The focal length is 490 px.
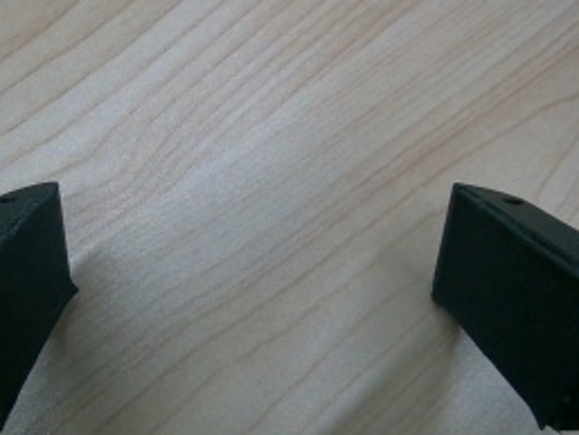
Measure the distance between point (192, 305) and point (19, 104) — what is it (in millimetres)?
68

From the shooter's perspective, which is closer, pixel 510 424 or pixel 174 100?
pixel 510 424

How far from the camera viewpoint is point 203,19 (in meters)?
0.14

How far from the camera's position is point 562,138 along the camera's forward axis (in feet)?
0.43

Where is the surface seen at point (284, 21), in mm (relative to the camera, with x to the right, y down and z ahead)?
(-2, -54, 138)

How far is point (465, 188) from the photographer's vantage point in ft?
0.30

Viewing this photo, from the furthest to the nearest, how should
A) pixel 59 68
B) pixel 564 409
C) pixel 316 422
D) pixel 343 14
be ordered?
pixel 343 14, pixel 59 68, pixel 316 422, pixel 564 409

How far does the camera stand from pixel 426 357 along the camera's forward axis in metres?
0.10

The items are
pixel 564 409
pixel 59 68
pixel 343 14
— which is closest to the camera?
pixel 564 409

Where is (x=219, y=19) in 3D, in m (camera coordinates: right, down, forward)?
(-0.020, -0.055, 0.135)

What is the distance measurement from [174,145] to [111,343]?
49 millimetres

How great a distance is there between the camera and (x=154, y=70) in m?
0.12

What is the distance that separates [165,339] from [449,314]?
59mm

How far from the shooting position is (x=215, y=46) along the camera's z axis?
0.13 metres

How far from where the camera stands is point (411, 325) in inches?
4.17

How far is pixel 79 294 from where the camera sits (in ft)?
0.32

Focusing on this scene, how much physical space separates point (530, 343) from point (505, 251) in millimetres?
14

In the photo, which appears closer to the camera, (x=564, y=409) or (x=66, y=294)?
(x=564, y=409)

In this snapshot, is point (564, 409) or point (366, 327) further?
point (366, 327)

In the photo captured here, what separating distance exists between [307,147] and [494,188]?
0.148ft

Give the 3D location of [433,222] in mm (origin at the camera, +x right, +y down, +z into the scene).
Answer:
(32, 1, 117)

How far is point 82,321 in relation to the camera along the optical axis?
0.10 m

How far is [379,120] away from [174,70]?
0.177ft
